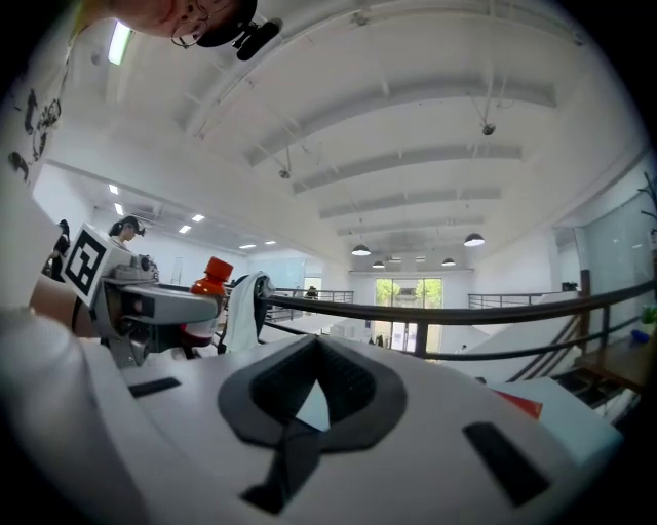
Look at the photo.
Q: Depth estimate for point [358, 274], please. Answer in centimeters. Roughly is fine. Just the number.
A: 643
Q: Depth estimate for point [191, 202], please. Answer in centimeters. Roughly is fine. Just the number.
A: 218
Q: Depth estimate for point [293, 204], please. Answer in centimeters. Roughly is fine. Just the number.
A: 426
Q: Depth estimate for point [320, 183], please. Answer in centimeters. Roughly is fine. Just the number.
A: 354
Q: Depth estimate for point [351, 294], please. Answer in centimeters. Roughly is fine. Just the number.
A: 628
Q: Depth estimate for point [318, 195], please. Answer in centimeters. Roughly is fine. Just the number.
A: 418
